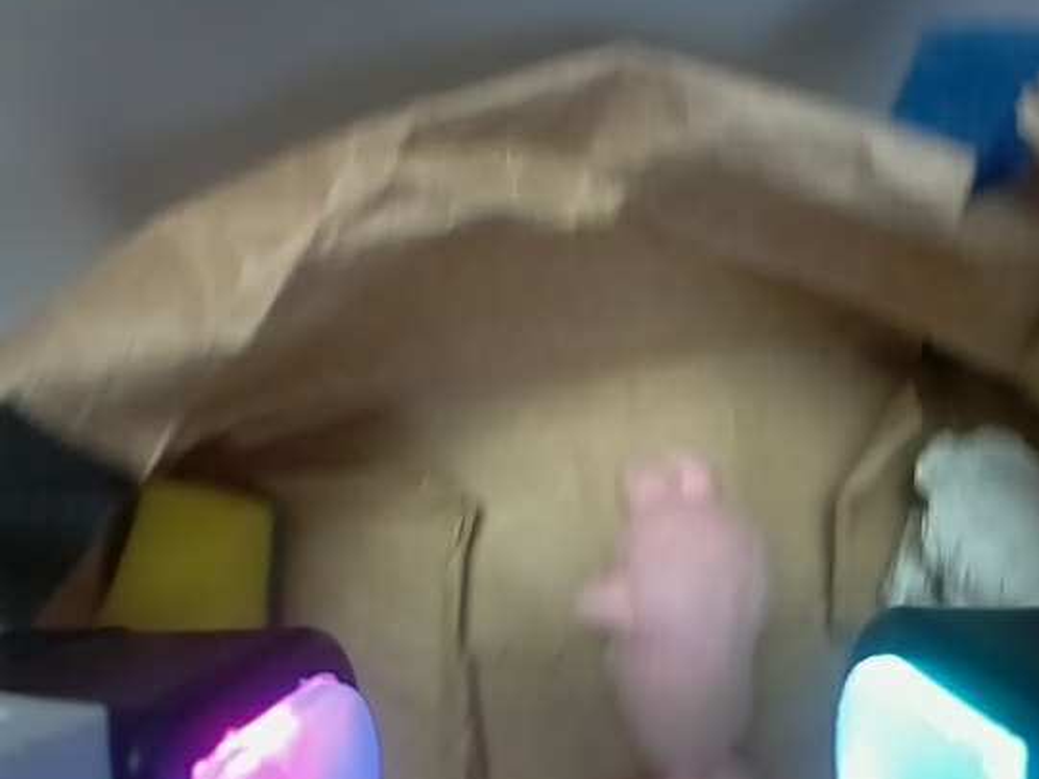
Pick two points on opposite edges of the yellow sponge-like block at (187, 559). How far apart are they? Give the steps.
Actual size ≈ 3.4 cm
Endpoints: (123, 551), (269, 571)
Size in pixels = √((269 - 123)² + (571 - 551)²) = 147 px
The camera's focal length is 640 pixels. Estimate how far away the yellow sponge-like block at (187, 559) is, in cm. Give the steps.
Depth = focal length × actual size / size in pixels = 640 × 3.4 / 147 = 14.8 cm
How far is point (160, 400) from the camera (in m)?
0.090
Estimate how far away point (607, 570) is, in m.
0.177
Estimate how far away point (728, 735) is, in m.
0.147
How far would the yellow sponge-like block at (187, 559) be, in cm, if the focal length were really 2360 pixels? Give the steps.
Depth = focal length × actual size / size in pixels = 2360 × 3.4 / 147 = 54.6 cm
